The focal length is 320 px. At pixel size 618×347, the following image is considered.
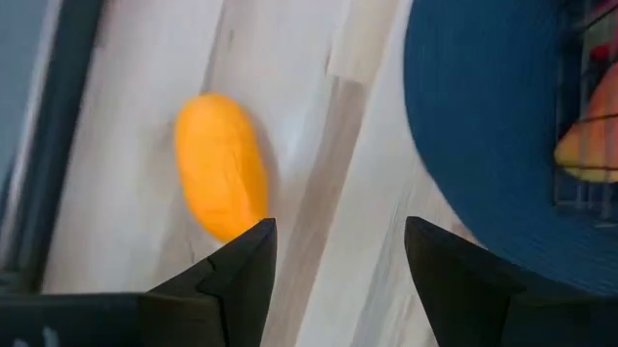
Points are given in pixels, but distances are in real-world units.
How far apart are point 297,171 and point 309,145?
2.3 centimetres

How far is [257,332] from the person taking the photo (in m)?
0.083

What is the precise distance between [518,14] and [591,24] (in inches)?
1.85

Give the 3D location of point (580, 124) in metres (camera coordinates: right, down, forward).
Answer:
(0.181, -0.033, 0.208)

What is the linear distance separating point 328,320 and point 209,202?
0.457 ft

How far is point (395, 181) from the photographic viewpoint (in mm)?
250

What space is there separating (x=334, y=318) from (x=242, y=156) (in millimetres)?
154

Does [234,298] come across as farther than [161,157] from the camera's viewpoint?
No

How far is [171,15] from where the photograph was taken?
25.6cm

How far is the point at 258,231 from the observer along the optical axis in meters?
0.094

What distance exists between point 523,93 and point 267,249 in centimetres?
24.4

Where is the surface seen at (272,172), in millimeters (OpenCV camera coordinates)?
(-30, -1, 257)

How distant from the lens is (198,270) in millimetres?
68

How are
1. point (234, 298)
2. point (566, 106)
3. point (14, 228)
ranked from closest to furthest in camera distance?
point (234, 298) → point (566, 106) → point (14, 228)

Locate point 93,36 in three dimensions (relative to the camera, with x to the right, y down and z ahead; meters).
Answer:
(-0.178, -0.113, 0.261)

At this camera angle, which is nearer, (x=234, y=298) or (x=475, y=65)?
(x=234, y=298)

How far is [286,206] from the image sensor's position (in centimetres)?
25.8

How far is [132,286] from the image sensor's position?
0.271 m

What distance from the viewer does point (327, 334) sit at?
261 mm

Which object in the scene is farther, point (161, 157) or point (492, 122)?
point (161, 157)

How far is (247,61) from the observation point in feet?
0.834

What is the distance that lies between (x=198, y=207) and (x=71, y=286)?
0.164 metres

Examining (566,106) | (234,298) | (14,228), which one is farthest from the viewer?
(14,228)
